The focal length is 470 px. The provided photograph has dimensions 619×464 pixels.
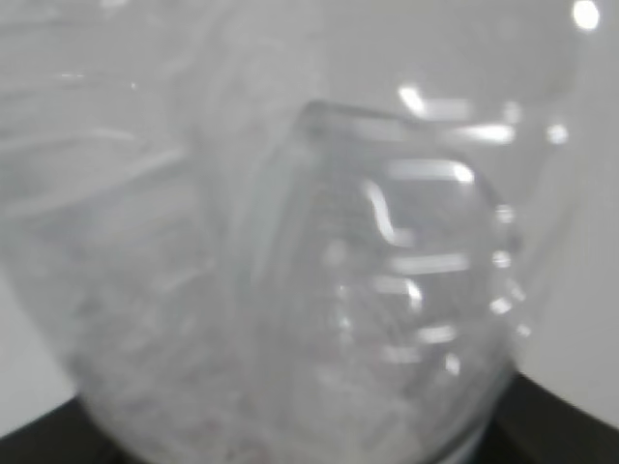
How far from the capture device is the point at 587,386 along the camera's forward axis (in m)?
0.218

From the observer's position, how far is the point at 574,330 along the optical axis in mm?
233

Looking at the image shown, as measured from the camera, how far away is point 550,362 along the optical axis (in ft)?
0.758

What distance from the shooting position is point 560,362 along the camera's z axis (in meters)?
0.229
